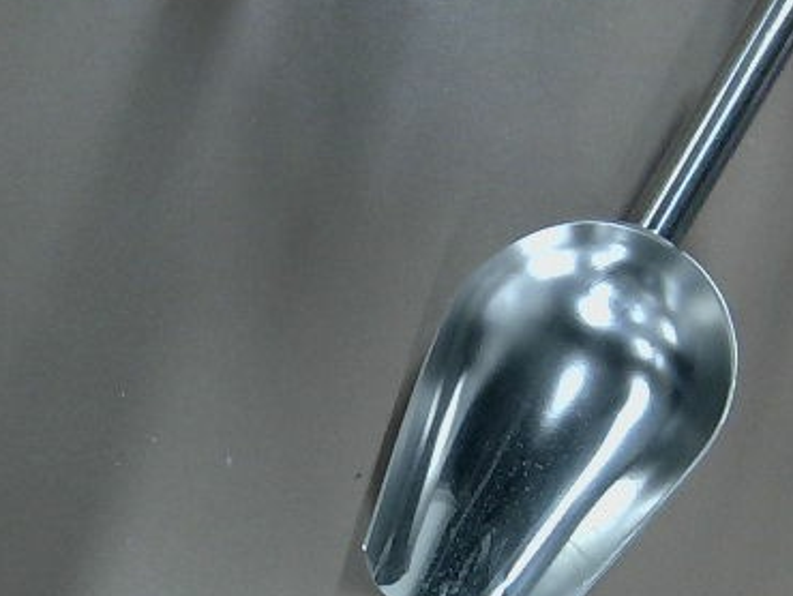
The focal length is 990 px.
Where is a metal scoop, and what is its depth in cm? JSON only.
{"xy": [573, 389], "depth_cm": 32.9}
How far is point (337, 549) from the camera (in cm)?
34.9
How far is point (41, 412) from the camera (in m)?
0.340
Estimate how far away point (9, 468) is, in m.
0.339
